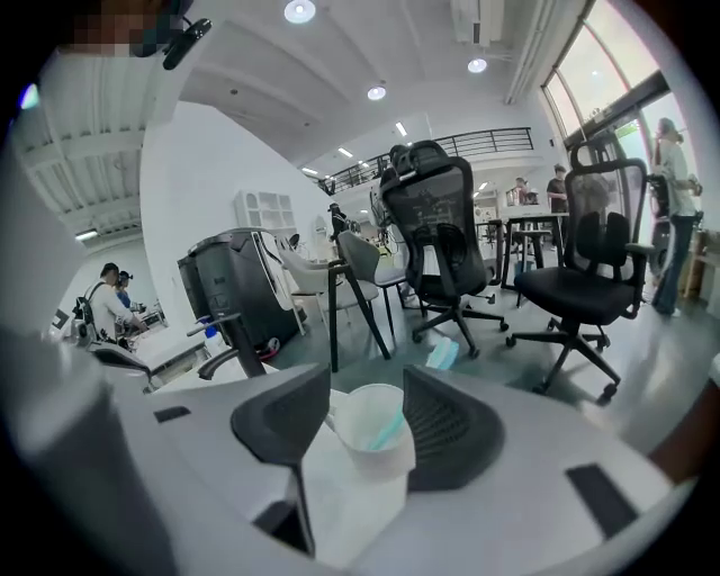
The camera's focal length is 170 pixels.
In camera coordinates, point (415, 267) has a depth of 97.5 centimeters.
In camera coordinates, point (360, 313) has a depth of 178.9 centimeters.
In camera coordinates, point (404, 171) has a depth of 69.6 centimeters.
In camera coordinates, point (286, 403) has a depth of 6.4 centimeters.
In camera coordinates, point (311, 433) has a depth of 7.7 centimeters.
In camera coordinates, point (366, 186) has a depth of 559.6 centimeters.
